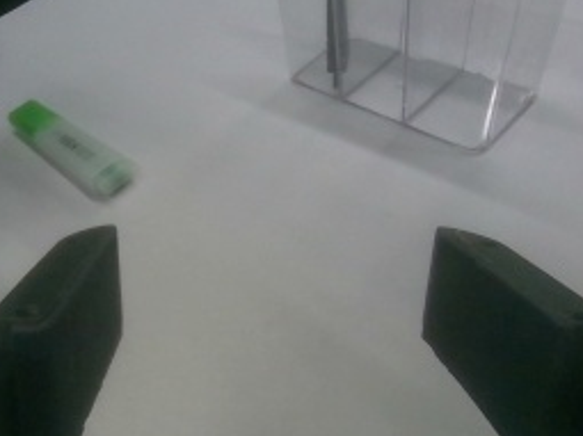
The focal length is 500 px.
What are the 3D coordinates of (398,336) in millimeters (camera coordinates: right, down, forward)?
(40, 46, 197)

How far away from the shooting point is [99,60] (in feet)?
1.203

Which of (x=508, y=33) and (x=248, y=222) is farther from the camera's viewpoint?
(x=248, y=222)

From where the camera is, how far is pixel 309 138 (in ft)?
0.913

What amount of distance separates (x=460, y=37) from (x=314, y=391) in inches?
6.09

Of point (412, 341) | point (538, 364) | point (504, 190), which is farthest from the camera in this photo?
point (504, 190)

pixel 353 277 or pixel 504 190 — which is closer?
pixel 353 277

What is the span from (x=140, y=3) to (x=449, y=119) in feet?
0.990

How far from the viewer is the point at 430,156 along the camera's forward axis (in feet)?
0.847

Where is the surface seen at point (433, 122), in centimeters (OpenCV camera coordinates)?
(6.9, -4.8, 25.8)

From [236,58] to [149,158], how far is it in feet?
0.344

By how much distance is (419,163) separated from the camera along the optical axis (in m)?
0.256

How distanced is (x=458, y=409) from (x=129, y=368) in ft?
0.412

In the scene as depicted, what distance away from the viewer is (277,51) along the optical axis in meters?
0.340

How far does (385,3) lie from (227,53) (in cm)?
14.9

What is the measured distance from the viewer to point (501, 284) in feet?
0.272

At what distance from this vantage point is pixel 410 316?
0.202 metres

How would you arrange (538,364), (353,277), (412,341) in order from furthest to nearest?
(353,277), (412,341), (538,364)

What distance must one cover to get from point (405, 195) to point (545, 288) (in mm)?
165

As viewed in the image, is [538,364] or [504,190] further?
[504,190]

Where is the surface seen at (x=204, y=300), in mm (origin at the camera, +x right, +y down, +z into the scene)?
(-39, 36, 217)

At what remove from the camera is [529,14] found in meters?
0.209

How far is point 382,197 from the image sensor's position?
244 millimetres
